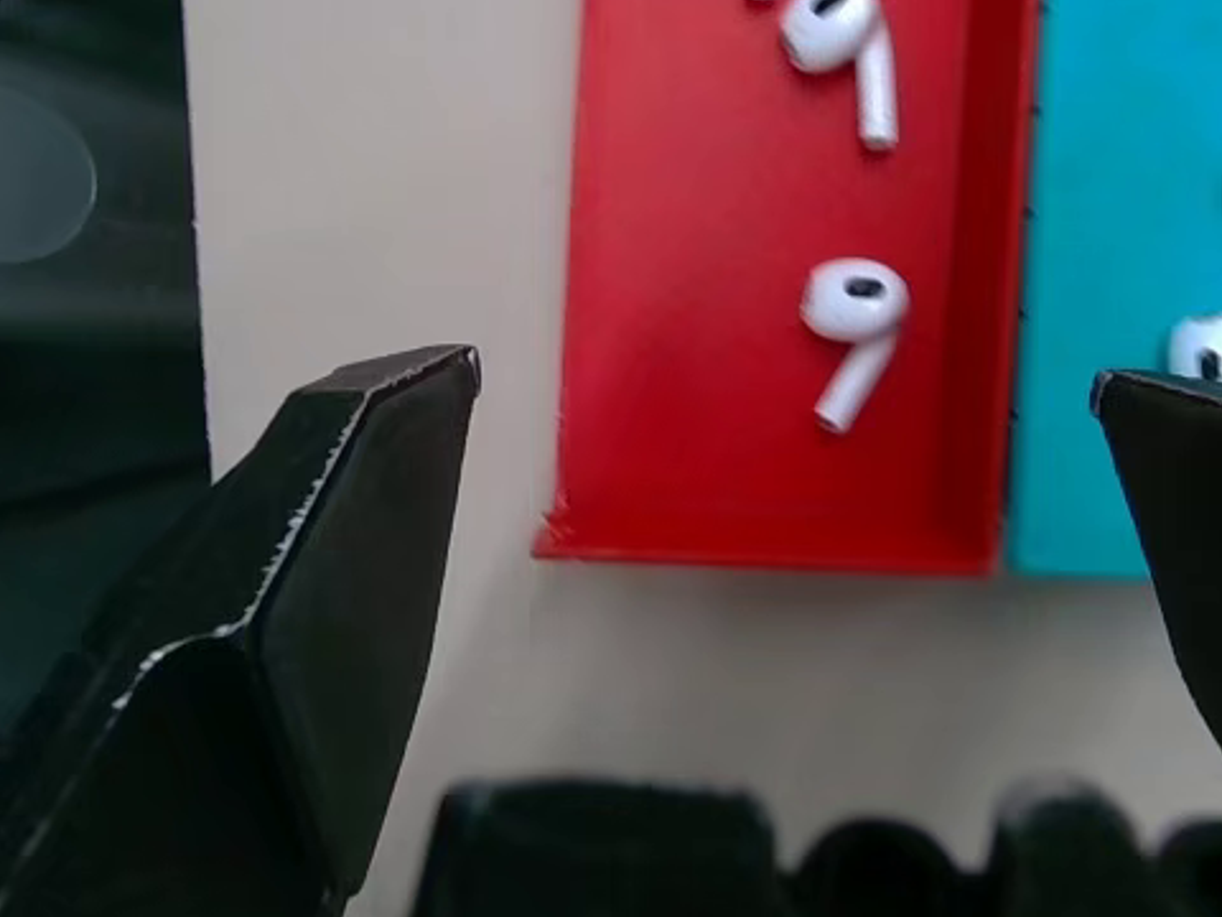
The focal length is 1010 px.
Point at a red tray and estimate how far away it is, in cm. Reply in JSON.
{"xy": [724, 174], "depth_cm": 18.4}
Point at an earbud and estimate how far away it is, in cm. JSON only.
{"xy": [854, 301], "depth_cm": 17.4}
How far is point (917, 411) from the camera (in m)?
0.186
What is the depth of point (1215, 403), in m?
0.081
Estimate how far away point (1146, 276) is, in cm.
18.9
